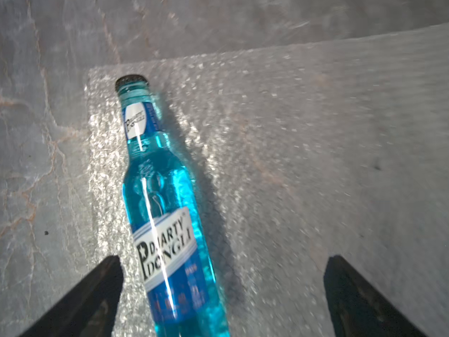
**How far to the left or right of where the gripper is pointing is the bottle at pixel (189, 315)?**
Left by 0.8 inches.

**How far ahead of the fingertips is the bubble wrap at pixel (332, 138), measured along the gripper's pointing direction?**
6.2 inches.

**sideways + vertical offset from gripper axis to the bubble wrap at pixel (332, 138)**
Right by 4.5 inches / down by 0.9 inches.

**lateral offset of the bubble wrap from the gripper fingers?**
Right by 4.5 inches.

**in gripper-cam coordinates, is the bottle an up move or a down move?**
Down.

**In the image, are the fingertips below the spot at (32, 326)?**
No.

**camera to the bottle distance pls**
6.3 inches.

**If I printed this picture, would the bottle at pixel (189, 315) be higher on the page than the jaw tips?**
No.

